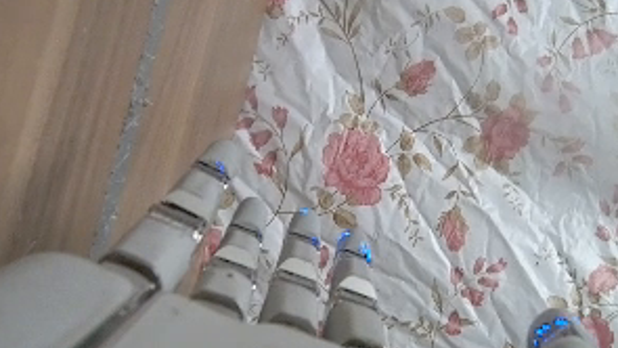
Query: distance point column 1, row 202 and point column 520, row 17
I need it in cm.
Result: 53.1
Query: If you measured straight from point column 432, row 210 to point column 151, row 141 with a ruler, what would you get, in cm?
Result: 32.9
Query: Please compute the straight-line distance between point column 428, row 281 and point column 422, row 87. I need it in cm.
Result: 20.5
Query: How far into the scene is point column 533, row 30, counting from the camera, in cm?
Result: 53.2
